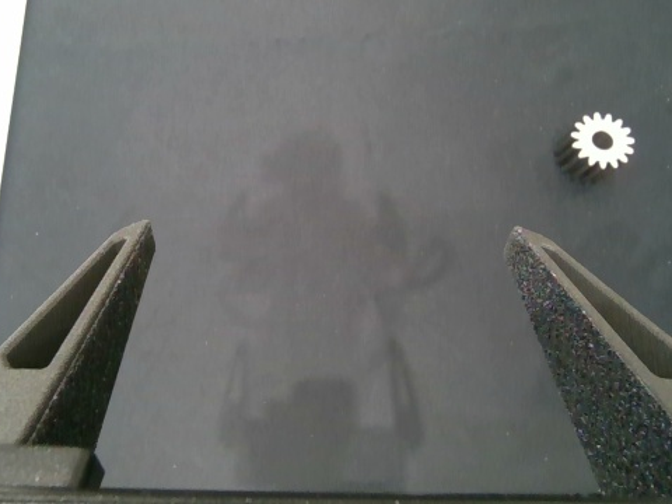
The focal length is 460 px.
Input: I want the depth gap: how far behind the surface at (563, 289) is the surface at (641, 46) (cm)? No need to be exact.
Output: 28
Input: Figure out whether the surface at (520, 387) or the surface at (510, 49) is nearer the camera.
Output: surface at (520, 387)
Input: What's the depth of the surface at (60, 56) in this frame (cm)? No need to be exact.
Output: 36
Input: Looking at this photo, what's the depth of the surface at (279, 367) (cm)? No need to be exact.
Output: 32
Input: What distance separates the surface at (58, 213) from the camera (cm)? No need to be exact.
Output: 33
